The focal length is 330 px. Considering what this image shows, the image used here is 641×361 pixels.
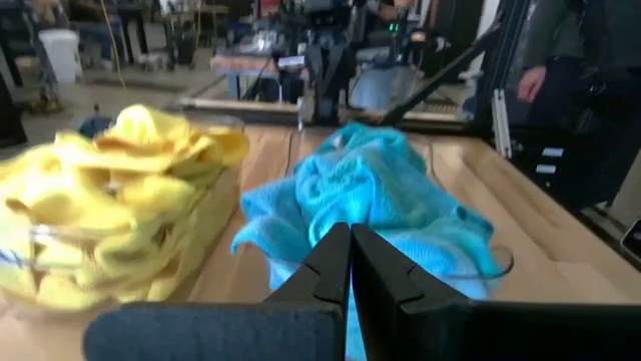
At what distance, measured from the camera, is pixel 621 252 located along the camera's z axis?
1.263 feet

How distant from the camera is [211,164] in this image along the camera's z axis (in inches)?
13.08

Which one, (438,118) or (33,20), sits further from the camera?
(33,20)

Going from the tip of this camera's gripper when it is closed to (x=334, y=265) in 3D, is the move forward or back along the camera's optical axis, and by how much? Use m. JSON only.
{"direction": "back", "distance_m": 0.036}

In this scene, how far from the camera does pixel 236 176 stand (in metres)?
0.41

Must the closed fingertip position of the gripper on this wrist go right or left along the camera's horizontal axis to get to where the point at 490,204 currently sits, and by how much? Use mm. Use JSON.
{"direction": "right", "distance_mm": 237}

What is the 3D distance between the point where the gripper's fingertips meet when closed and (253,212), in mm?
180

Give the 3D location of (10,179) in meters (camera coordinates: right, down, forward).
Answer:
(-0.238, -0.003, 0.245)

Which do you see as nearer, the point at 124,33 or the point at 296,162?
the point at 296,162

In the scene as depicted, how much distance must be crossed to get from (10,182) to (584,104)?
94.0 centimetres

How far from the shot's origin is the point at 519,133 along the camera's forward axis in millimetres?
738

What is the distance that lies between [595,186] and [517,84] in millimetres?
313

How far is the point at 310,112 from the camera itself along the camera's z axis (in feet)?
2.42

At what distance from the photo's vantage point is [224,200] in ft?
1.25

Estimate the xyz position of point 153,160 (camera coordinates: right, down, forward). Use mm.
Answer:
(-145, -19, 277)

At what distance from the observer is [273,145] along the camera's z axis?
63.0 centimetres

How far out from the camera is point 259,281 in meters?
0.32

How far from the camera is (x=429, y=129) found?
75.5 cm

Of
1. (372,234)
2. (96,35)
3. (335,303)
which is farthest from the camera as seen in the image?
(96,35)

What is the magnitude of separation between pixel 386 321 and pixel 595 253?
17.77 inches

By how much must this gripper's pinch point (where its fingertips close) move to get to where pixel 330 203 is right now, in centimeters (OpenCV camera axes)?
(-0.5, -0.6, 11.4)

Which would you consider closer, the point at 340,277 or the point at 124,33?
the point at 340,277

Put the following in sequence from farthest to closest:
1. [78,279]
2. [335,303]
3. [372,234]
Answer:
1. [78,279]
2. [372,234]
3. [335,303]

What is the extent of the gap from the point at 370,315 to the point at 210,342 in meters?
0.05

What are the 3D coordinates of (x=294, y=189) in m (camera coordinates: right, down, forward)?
(-0.024, 0.005, 0.273)

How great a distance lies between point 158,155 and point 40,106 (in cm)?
342.9

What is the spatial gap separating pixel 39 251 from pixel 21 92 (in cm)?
385.4
